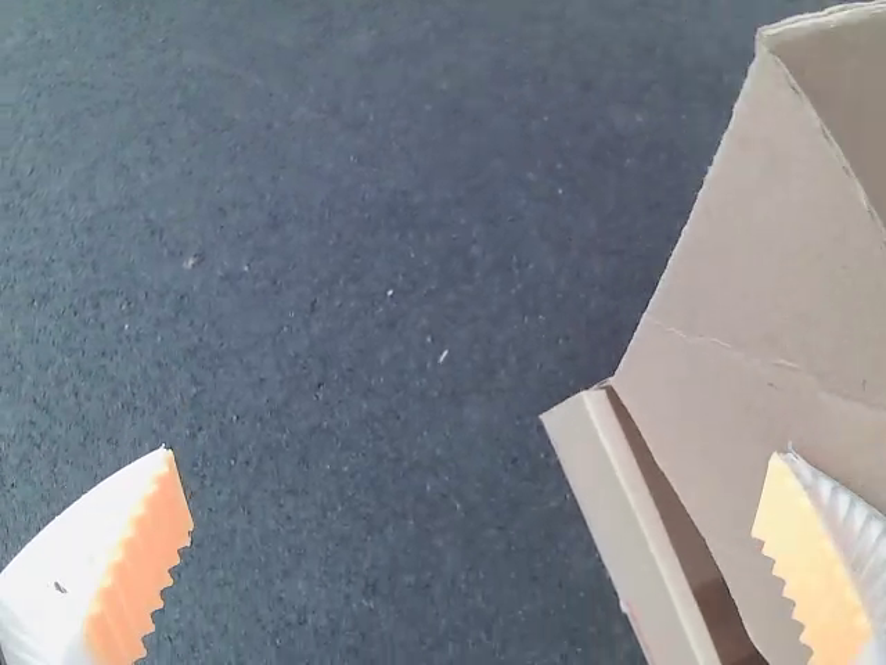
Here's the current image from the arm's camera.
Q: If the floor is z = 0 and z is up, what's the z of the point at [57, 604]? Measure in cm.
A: 18.2
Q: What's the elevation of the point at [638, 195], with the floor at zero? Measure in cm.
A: 0.0
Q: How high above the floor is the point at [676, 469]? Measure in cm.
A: 10.0
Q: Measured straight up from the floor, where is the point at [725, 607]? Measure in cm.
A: 9.5
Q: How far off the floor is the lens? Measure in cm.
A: 27.1
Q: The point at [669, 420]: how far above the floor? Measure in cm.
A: 10.7
